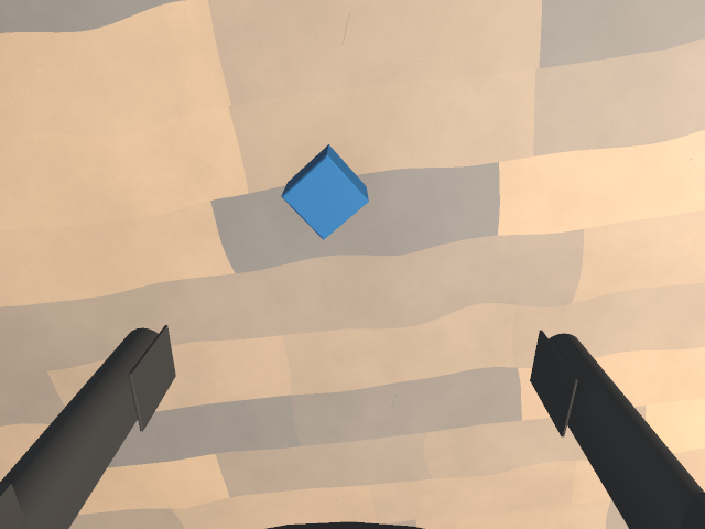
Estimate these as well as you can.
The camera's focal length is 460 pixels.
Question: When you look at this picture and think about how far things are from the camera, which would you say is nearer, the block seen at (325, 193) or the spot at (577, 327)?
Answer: block seen at (325, 193)

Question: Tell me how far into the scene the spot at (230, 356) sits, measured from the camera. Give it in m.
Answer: 0.289

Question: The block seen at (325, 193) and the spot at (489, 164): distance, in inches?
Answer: 3.6

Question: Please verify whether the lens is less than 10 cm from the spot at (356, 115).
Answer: No.

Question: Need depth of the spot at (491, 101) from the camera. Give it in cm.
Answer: 23.0

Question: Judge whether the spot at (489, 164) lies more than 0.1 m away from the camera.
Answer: Yes.

